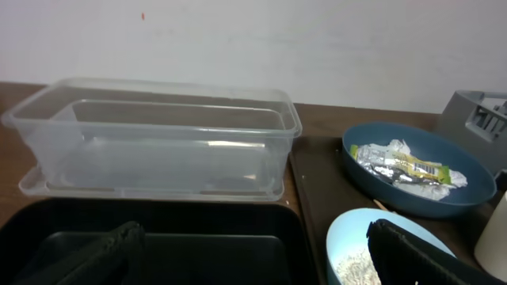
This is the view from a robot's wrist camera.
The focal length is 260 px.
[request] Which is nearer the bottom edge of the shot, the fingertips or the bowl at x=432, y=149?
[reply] The fingertips.
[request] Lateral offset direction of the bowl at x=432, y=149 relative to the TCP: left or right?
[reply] right
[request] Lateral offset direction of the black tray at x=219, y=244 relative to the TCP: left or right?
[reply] left
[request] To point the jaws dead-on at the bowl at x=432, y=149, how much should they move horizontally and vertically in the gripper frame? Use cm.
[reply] right: 29.2, then down: 12.3
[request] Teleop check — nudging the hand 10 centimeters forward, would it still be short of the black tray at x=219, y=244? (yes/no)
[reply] Yes.
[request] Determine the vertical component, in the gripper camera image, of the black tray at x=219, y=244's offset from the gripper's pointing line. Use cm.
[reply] down: 14.4
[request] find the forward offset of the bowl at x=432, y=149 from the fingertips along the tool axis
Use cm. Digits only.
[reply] 30.5
